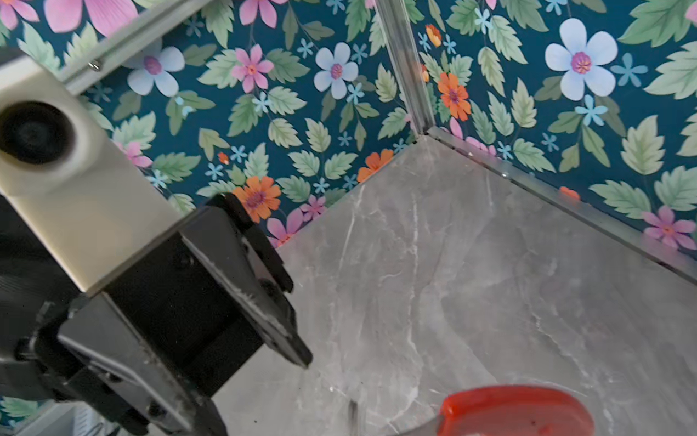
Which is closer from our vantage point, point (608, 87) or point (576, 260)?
point (608, 87)

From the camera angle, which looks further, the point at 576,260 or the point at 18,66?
the point at 576,260

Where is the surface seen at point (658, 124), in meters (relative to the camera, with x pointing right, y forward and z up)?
(0.319, 0.387, 0.089)

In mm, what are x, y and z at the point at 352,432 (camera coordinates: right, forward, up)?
(6, 435, -247)

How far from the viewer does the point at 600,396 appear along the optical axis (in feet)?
1.182

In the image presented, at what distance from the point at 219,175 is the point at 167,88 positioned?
0.156 metres

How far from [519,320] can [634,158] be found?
21.9 centimetres

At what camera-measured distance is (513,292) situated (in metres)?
0.471

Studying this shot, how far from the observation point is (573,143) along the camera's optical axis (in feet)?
1.632

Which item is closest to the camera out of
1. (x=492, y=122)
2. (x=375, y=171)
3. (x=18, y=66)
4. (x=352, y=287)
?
(x=18, y=66)

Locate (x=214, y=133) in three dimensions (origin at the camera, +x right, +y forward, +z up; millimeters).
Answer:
(-231, 652, 135)

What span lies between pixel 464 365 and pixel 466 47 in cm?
43.6

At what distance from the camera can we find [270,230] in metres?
0.784

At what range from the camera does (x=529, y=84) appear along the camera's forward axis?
51.2 cm

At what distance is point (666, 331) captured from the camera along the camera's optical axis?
375 mm

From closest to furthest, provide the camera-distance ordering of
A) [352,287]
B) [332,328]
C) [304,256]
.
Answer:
1. [332,328]
2. [352,287]
3. [304,256]

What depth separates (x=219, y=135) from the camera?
65.8 cm

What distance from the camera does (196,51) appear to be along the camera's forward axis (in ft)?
1.928

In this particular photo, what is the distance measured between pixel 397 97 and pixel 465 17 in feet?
0.810

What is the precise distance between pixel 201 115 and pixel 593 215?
24.15 inches

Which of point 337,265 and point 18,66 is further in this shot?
point 337,265

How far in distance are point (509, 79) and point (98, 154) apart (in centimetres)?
53.9

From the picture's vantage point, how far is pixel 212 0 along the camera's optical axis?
1.785 feet
